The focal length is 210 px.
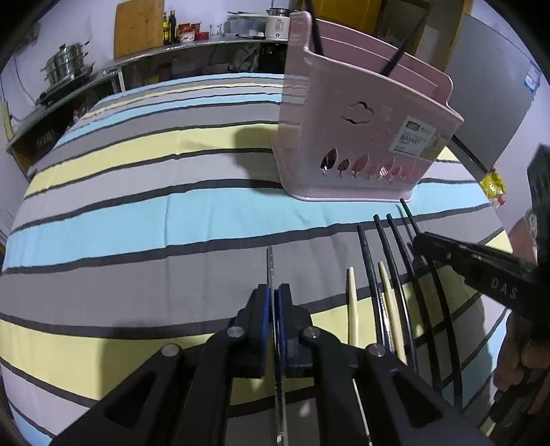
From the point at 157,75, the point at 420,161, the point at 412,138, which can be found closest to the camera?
the point at 412,138

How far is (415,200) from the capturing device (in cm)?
19.0

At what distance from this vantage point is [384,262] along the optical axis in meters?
0.15

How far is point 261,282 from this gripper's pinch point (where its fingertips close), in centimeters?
1.0

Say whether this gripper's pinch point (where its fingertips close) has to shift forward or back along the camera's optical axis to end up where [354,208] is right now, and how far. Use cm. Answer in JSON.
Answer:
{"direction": "forward", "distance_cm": 3.9}

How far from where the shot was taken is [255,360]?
0.07m

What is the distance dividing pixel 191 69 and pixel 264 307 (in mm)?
1547

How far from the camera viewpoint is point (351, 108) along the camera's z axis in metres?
0.10

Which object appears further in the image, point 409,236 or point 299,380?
point 409,236

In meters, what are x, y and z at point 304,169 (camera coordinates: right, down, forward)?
(0.023, -0.049, 0.149)

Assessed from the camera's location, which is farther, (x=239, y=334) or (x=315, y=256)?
(x=315, y=256)

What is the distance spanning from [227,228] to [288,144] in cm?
8.2

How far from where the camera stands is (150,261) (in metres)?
0.12

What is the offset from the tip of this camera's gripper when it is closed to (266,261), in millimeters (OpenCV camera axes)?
(-3, -18, 4)

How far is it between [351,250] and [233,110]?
218 millimetres

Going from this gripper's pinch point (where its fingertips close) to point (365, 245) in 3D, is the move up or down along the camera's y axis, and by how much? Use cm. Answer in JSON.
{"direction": "up", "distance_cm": 2.8}

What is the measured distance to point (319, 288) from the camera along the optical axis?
12.9 centimetres

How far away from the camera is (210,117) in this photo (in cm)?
21.9

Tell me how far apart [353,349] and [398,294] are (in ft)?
0.28

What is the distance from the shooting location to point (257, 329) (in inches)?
3.24

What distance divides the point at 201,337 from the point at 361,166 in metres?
0.16

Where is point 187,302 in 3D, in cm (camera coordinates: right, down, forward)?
(-5.0, 3.9, 11.3)

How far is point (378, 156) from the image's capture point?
0.459 ft

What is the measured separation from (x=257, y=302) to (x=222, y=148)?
0.15 m

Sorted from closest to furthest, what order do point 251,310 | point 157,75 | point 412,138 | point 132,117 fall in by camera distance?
point 251,310 → point 412,138 → point 132,117 → point 157,75

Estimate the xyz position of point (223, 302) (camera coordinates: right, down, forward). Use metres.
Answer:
(-0.028, 0.039, 0.117)

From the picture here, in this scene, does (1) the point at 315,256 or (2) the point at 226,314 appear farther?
(1) the point at 315,256
